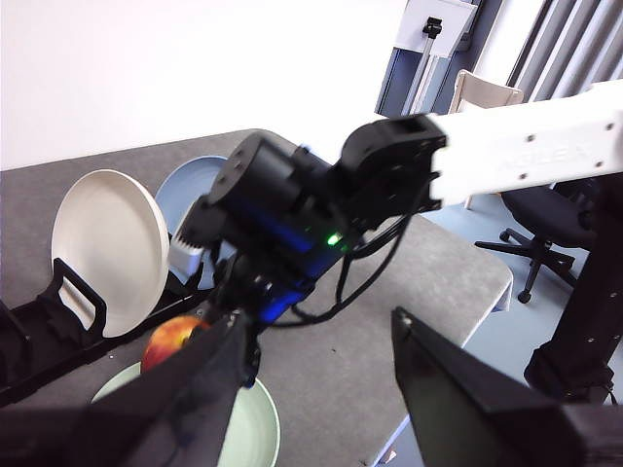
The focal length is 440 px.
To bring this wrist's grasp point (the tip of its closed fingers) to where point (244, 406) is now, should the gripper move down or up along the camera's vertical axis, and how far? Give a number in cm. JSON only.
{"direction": "down", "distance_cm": 17.3}

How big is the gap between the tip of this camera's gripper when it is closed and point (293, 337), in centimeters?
52.0

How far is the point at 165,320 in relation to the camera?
60.6 cm

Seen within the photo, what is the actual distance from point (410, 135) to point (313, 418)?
38.5 cm

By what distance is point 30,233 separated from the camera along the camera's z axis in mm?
685

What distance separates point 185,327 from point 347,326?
13.69 inches

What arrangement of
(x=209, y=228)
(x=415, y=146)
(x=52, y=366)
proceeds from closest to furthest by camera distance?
(x=415, y=146) → (x=209, y=228) → (x=52, y=366)

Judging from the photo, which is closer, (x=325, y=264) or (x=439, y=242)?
(x=325, y=264)

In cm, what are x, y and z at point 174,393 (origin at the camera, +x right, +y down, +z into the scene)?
(-2.7, 3.0, 8.4)

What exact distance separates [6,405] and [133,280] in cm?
17.9

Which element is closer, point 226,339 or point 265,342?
point 226,339

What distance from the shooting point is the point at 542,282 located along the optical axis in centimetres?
250.1

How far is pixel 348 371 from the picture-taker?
60.8cm

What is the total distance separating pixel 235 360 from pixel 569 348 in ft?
1.78

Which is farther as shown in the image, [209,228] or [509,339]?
[509,339]

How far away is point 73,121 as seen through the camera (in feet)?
2.81

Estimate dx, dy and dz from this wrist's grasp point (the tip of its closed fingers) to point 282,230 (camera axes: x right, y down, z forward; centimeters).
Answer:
(-2.4, -3.0, 16.6)

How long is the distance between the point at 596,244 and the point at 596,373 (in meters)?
0.15

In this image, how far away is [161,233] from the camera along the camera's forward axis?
0.50 m

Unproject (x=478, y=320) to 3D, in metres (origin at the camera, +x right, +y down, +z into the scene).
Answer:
(0.278, 0.151, 0.772)

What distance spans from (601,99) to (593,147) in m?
0.04

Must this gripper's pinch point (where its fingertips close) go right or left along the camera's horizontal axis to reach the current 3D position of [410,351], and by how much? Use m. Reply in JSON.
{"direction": "right", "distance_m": 0.023}

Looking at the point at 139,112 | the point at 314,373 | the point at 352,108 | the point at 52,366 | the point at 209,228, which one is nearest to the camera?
the point at 209,228

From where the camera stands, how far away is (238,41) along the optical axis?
1.05 metres

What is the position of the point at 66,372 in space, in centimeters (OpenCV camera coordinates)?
(-28.8, 15.8, 50.8)

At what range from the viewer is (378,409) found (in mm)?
570

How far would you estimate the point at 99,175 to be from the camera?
54.5cm
